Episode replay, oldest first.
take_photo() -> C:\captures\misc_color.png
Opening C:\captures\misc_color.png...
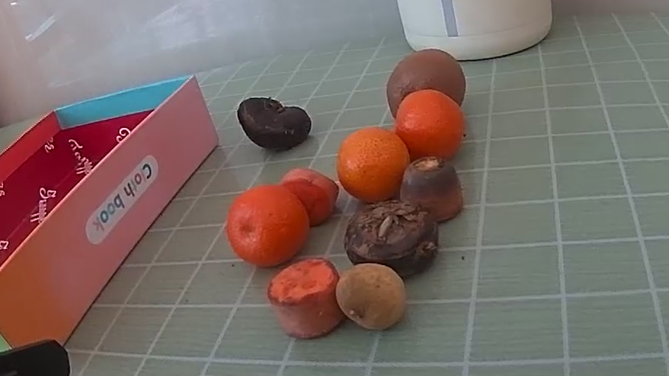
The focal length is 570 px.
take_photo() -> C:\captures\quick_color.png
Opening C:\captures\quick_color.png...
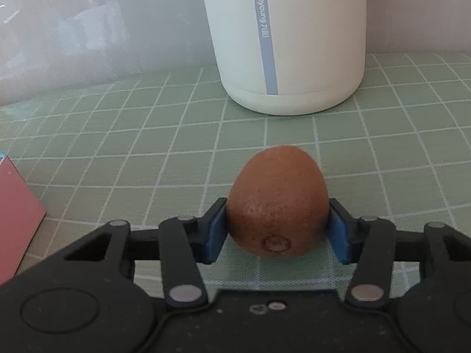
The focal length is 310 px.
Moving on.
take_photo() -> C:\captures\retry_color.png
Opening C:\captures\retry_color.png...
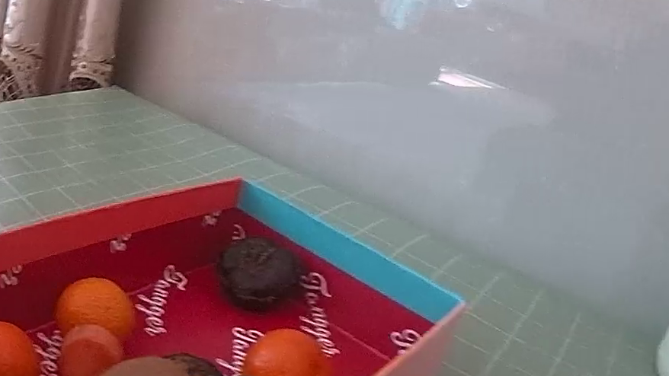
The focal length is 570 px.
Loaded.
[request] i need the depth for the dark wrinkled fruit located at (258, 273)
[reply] 31.1 centimeters
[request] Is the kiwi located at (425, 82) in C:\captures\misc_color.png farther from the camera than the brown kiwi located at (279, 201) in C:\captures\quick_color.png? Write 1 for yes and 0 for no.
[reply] 1
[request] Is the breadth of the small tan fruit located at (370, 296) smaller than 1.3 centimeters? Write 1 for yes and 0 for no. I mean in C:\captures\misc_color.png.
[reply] 0
